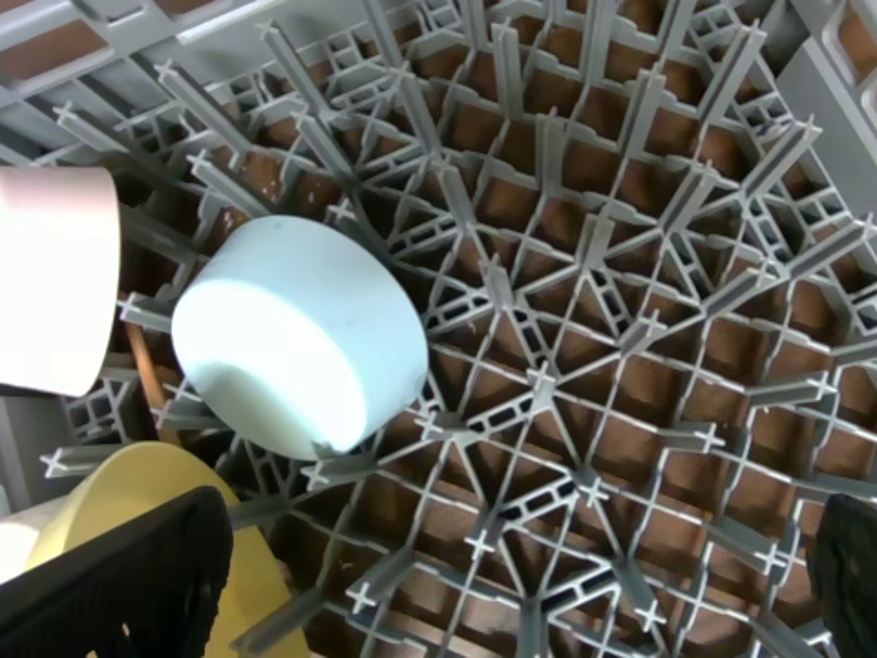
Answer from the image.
depth of the white bowl at pixel <37, 275>: 10.2in
the blue bowl at pixel <304, 348>_width: 4.0in
front-most of the grey rack at pixel <667, 275>, the blue bowl at pixel <304, 348>: The blue bowl
the blue bowl at pixel <304, 348> / the white bowl at pixel <37, 275> distance: 5.2in
